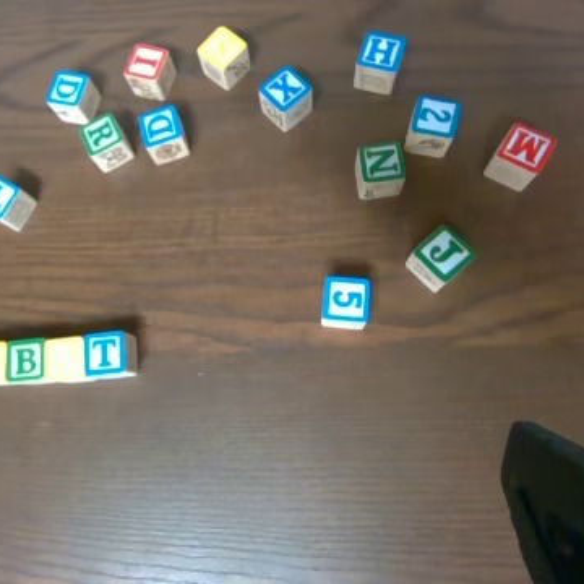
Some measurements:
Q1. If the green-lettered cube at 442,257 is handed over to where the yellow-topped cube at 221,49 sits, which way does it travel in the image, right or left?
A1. left

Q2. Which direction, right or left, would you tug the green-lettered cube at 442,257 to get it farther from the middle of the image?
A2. right

